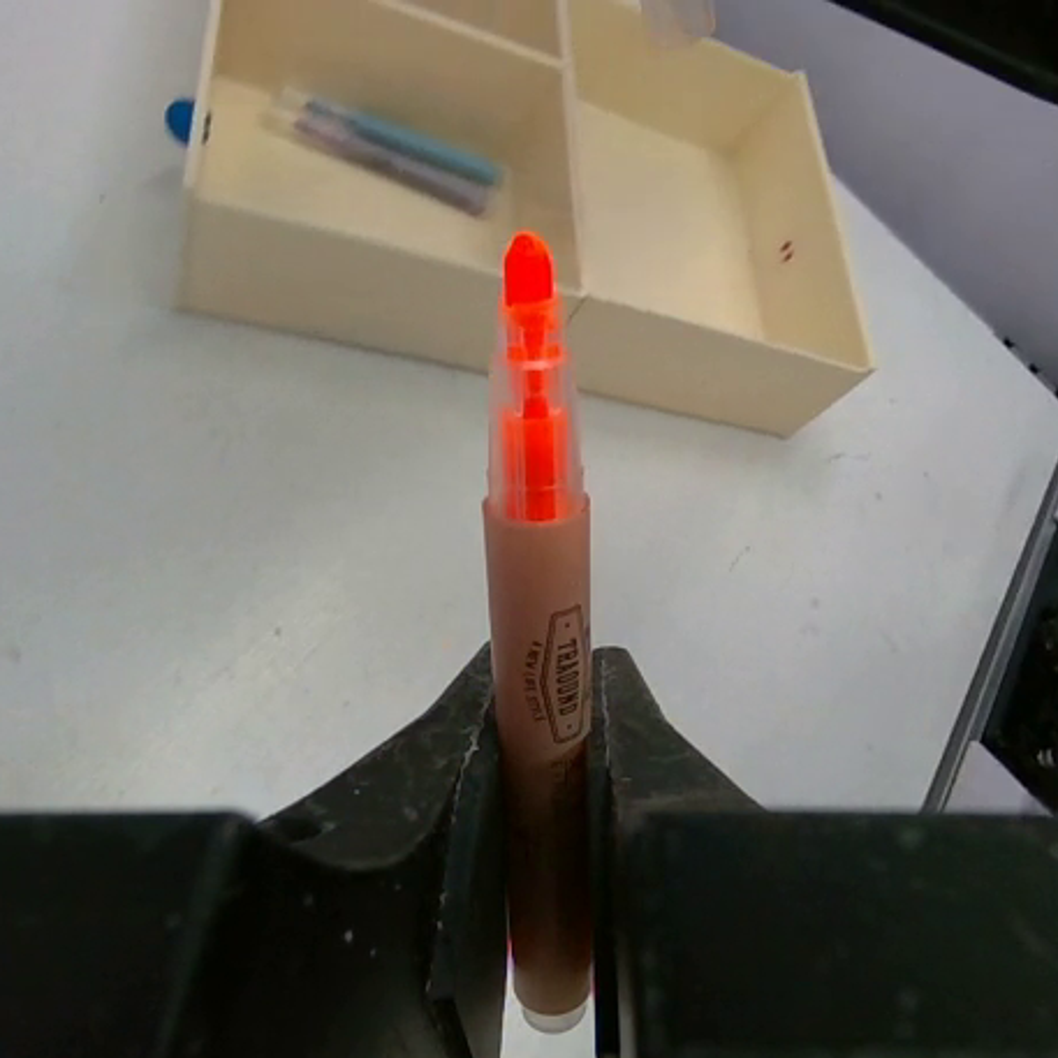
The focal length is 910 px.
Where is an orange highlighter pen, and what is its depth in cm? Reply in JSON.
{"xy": [533, 503], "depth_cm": 9.1}
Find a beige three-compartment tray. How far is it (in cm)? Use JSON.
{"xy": [667, 172], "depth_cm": 57.7}
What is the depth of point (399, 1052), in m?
0.065
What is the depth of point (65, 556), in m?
0.331
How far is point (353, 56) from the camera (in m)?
0.443
